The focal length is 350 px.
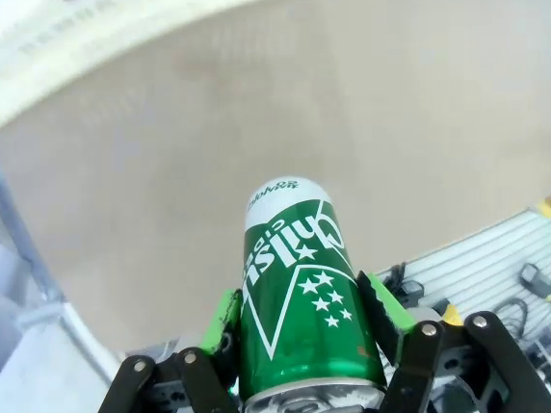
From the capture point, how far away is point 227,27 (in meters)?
0.301

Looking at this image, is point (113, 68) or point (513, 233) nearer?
point (113, 68)

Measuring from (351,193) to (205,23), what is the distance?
23.4 cm

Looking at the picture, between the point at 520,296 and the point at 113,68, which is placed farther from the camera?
the point at 520,296

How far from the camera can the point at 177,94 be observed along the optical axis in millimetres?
320

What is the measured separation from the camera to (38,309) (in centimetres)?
119.9

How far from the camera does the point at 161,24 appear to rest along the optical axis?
11.48 inches

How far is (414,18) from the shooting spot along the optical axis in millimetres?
313

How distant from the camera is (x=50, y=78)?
0.962 feet

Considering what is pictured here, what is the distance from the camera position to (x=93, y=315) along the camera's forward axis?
39.7cm

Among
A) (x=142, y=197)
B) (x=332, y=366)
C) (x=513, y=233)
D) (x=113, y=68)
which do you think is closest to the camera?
(x=332, y=366)

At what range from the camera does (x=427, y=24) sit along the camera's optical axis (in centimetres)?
31.5

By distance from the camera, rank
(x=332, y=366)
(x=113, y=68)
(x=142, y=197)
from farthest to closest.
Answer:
1. (x=142, y=197)
2. (x=113, y=68)
3. (x=332, y=366)

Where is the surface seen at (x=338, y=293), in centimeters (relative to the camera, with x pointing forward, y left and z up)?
(11.6, -2.2, -3.0)

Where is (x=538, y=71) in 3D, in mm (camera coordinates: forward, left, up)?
(344, -349, 180)

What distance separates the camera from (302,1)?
0.299 meters

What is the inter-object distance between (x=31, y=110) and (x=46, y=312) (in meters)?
1.287

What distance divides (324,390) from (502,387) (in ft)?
0.163

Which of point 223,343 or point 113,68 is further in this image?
point 113,68

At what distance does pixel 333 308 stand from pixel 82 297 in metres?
0.393

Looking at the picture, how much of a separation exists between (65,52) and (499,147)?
20.23 inches

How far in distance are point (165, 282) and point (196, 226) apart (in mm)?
84

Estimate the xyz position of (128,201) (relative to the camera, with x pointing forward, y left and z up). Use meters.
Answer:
(0.353, 0.158, 0.005)
